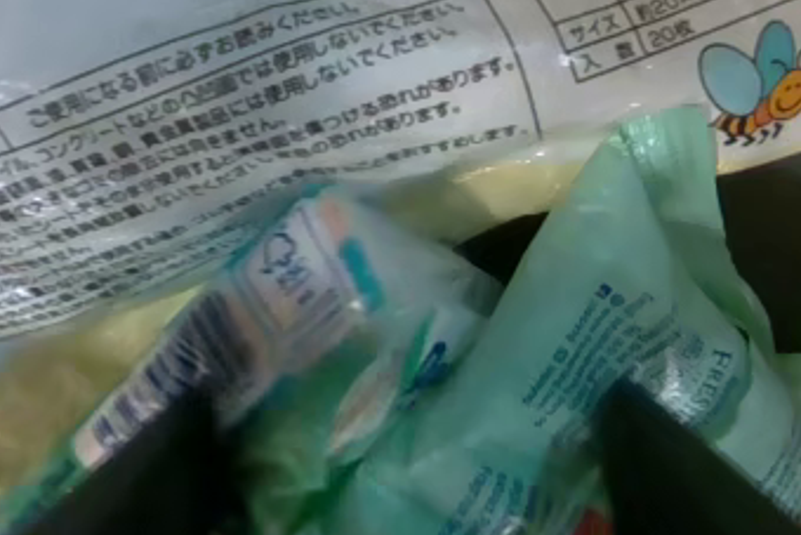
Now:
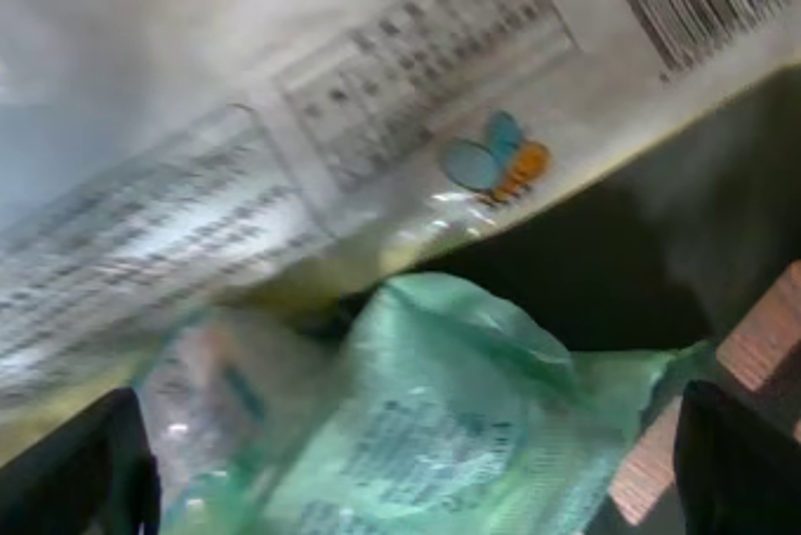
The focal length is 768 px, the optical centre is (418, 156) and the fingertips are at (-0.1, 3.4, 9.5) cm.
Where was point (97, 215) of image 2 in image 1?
[255, 54]
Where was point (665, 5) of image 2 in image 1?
out of view
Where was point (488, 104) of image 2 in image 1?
[764, 10]
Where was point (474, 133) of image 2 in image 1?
[743, 40]
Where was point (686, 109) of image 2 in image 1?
out of view
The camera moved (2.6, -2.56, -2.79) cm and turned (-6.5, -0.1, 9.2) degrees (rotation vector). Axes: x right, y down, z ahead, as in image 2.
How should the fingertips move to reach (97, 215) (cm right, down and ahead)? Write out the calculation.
In image 1: (255, 54)
Lens distortion: small
Without the rotation = (255, 54) rotated by (6.5, 0.1, -9.2) degrees = (232, -8)
Parallax in y = -8 − 215 = -223 px
Pixels from centre = -8 − 156 = -164 px
Depth = (focal length × move down − pixels from centre × move ahead) / parallax = (768 × (-2.56) − (-164) × (-2.79)) / (-223) = (-1966.08 − 457.56) / (-223) = -2423.64 / (-223) = 10.9 cm
Right of the camera = (x − centre x) × depth / focal length = (97 − 418) × 10.9 / 768 = -4.6 cm
Down from the camera = (y − centre y) × depth / focal length = (215 − 156) × 10.9 / 768 = 0.8 cm
From the fingertips = (right, down, depth) − fingertips = (-4.6, 0.8, 10.9) − (-0.1, 3.4, 9.5) = (-4.5, -2.6, 1.4) cm
Between the fingers? no
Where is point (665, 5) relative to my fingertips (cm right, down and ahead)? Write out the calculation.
In image 1: out of view, so can't triangulate
Estimated depth ≈ 12.0 cm
Right of the camera = (x − centre x) × depth / focal length = (665 − 418) × 12.0 / 768 = 3.9 cm
Down from the camera = (y − centre y) × depth / focal length = (5 − 156) × 12.0 / 768 = -2.4 cm
From the fingertips = (right, down, depth) − fingertips = (3.9, -2.4, 12.0) − (-0.1, 3.4, 9.5) = (4.0, -5.8, 2.5) cm
Between the fingers? no
